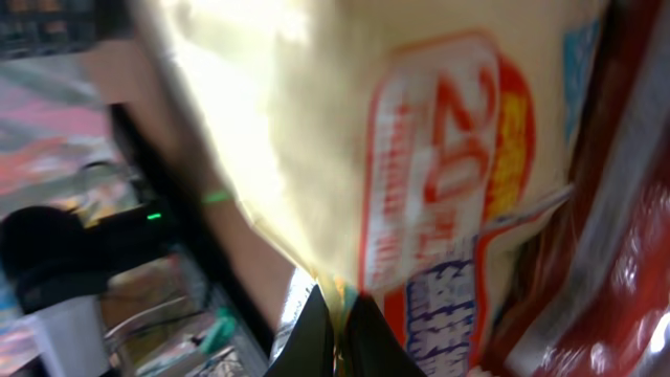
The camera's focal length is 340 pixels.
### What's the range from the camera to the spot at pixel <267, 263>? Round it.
Approx. 0.29 m.

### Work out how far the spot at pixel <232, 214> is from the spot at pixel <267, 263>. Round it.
Approx. 0.06 m.

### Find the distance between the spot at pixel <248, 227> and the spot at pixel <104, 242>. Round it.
Approx. 0.16 m.

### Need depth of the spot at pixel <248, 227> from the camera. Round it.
Approx. 0.30 m.

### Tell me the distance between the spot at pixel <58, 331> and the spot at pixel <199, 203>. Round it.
Approx. 0.19 m.

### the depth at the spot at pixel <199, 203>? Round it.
Approx. 0.36 m.

